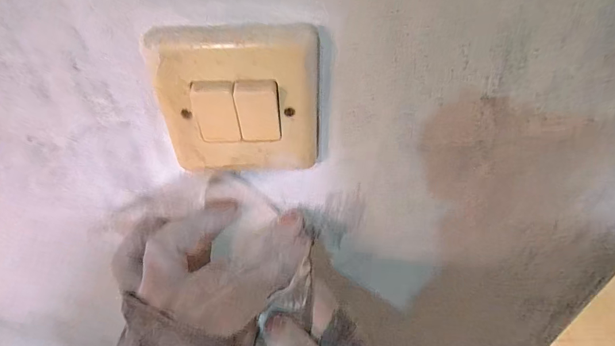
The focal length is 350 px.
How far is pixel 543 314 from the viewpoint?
32.4 cm

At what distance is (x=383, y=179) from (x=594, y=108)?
0.118 m

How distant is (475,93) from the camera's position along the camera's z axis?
181 millimetres

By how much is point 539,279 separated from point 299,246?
213 mm

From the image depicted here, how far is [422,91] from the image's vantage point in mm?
180

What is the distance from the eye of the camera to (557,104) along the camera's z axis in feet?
0.609

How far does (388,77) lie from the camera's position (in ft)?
0.570

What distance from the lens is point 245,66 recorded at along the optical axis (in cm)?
15.8

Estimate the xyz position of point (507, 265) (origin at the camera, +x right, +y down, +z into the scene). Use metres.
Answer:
(0.161, 0.074, 0.278)

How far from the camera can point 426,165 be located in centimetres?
21.1

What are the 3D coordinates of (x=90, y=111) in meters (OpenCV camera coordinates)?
(-0.115, -0.033, 0.184)

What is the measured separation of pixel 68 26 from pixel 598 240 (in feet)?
1.173

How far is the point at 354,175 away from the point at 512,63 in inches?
3.98

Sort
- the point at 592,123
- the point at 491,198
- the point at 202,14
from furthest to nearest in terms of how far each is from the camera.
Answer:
the point at 491,198 > the point at 592,123 > the point at 202,14

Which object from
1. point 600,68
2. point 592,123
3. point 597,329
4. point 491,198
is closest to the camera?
point 600,68

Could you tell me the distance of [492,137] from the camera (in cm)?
19.8

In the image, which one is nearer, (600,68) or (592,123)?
(600,68)

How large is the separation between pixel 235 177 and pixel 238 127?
4.3 cm

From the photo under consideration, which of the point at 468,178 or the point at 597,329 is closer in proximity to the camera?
the point at 468,178

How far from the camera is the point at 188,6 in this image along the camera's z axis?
0.151m

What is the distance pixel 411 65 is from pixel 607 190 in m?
0.168

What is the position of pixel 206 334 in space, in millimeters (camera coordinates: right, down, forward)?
(-55, 87, 188)

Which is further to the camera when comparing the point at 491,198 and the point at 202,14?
the point at 491,198
